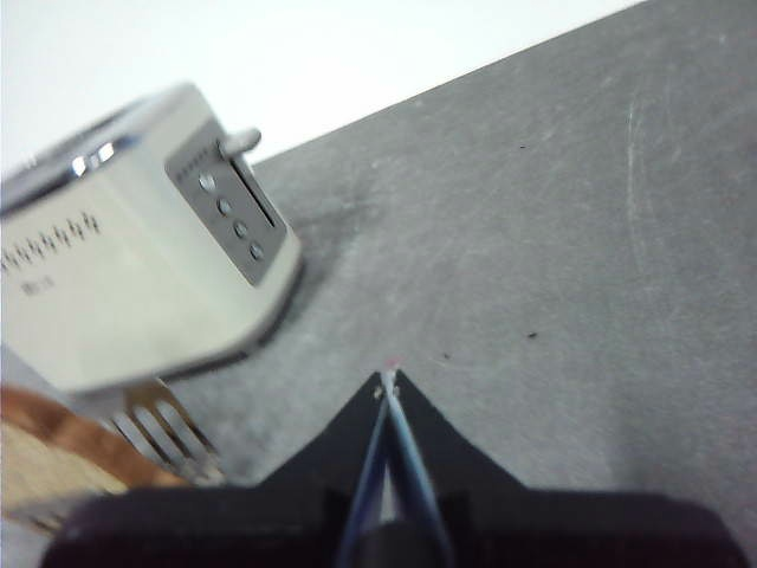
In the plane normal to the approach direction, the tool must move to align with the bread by 164 mm left and 98 mm down.
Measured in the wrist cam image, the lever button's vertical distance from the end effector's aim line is 28 mm up.
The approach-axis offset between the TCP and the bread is 105 mm.
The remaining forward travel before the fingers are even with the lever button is 300 mm.
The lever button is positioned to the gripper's left.
